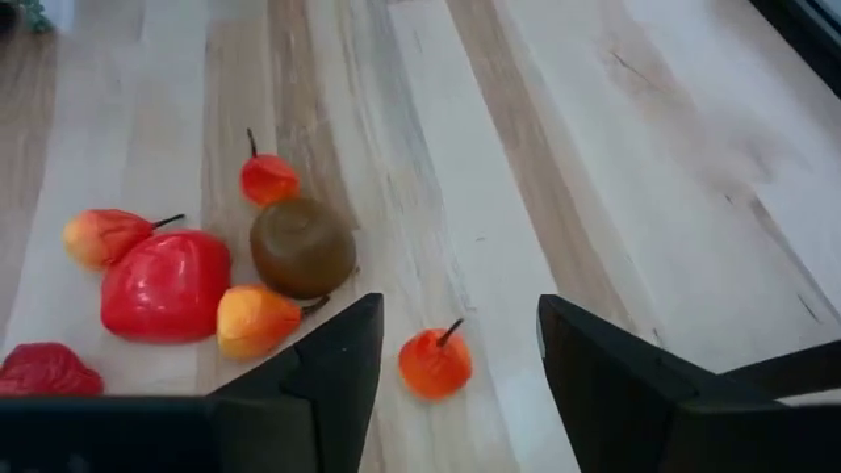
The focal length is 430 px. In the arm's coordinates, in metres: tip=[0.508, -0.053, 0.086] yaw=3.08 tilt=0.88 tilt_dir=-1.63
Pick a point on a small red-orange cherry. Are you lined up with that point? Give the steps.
Small red-orange cherry: pixel (434, 364)
Where the gripper would land if lowered vertically: (447, 371)
Gap right in the image ≈ -0.005 m
Gap up in the image ≈ 0.003 m
Image right, in the arm's axes = (cos(yaw), sin(yaw)) = (cos(3.08), sin(3.08)) = (-0.998, 0.062)
Image up, in the arm's axes = (-sin(yaw), cos(yaw)) = (-0.062, -0.998)
Move = gap right × image right + gap up × image up = -0.005 × (-0.998, 0.062) + 0.003 × (-0.062, -0.998) = (0.005, -0.003) m
Goal = tip + move = (0.508, -0.053) + (0.005, -0.003) = (0.513, -0.056) m
Length of the move = √(0.005² + (-0.003)²) = 0.006 m
Lined up (within 0.02 m)? 0.006 < 0.02, so yes
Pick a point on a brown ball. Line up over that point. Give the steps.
Brown ball: pixel (304, 246)
Where the gripper would land if lowered vertically: (447, 371)
Gap right in the image ≈ -0.064 m
Gap up in the image ≈ 0.055 m
Image right, in the arm's axes = (cos(yaw), sin(yaw)) = (cos(3.08), sin(3.08)) = (-0.998, 0.062)
Image up, in the arm's axes = (-sin(yaw), cos(yaw)) = (-0.062, -0.998)
Move = gap right × image right + gap up × image up = -0.064 × (-0.998, 0.062) + 0.055 × (-0.062, -0.998) = (0.060, -0.059) m
Goal = tip + move = (0.508, -0.053) + (0.060, -0.059) = (0.568, -0.112) m
Length of the move = √(0.060² + (-0.059)²) = 0.084 m
Lined up already (within 0.02 m)? 0.084 ≥ 0.02, so no
